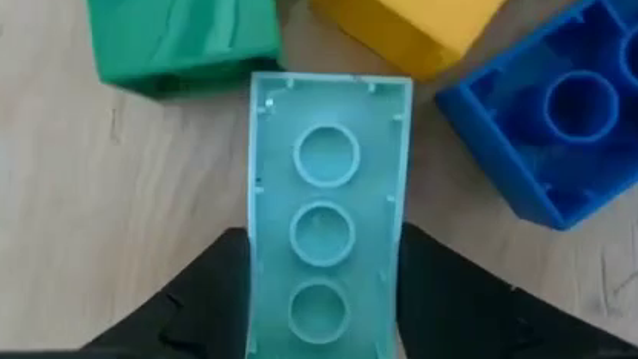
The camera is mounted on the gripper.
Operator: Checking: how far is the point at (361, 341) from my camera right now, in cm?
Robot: 9.9
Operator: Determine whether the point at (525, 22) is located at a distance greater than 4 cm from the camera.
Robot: Yes.
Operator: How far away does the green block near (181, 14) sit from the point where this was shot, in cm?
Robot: 8.0
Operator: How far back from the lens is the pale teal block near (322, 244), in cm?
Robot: 9.7
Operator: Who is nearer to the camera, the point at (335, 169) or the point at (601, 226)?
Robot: point at (335, 169)
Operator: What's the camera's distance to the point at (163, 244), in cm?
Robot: 11.3
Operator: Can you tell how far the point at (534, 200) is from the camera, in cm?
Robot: 9.4
